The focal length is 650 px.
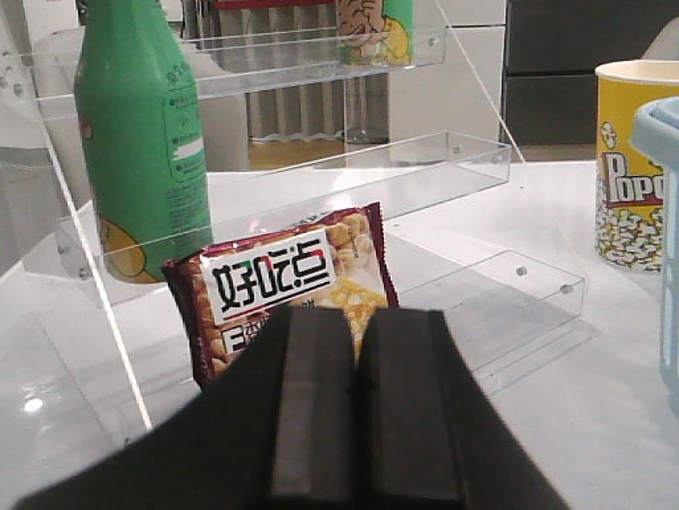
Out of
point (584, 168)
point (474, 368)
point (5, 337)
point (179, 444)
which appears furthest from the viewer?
point (584, 168)

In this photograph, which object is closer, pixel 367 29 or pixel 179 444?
pixel 179 444

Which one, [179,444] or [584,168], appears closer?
[179,444]

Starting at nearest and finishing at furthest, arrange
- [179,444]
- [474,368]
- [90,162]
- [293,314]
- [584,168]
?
[179,444]
[293,314]
[90,162]
[474,368]
[584,168]

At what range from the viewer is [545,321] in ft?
1.71

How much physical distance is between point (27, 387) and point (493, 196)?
1.800 feet

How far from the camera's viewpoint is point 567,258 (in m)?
0.63

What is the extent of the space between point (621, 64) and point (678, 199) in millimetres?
288

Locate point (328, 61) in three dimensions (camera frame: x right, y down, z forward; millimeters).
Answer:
(-8, -152, 503)

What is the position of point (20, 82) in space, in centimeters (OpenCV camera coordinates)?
(-19.5, -10.6, 40.0)

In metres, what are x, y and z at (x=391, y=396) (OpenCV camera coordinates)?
(0.007, 0.018, 0.085)

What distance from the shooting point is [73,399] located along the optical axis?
1.502 feet

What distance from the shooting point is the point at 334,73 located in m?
0.51

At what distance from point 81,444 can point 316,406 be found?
37.6cm

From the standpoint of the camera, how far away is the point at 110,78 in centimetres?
33.9

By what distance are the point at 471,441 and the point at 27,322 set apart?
555 mm

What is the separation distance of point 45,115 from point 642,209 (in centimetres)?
47.8

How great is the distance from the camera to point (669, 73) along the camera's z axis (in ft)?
1.89

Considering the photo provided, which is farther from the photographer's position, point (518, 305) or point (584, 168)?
point (584, 168)

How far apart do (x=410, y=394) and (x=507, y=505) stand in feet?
0.07

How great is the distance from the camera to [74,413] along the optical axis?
0.44 m

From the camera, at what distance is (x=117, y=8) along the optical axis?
333 millimetres

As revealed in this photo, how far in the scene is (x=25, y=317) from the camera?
0.57 meters
